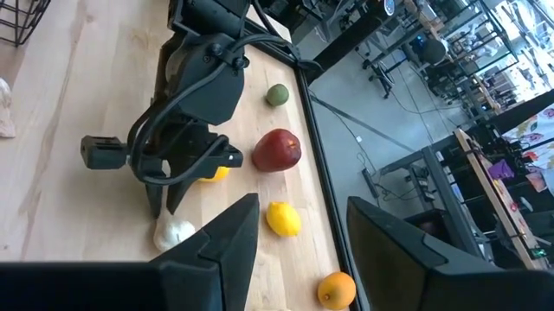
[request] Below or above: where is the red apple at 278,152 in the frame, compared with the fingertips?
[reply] The red apple at 278,152 appears above the fingertips in the frame.
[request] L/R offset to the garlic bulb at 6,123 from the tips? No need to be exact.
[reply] Left by 30 centimeters.
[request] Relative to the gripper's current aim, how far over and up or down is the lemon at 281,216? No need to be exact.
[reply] Left by 1 centimeter, down by 20 centimeters.
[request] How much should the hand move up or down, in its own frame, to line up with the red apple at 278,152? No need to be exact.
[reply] It's 11 centimeters down.
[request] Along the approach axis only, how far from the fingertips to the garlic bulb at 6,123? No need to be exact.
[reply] About 19 centimeters.
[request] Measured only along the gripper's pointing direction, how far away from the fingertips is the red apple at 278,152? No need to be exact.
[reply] About 36 centimeters.
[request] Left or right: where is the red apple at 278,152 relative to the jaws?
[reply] Left.
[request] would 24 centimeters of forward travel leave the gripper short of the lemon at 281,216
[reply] Yes.
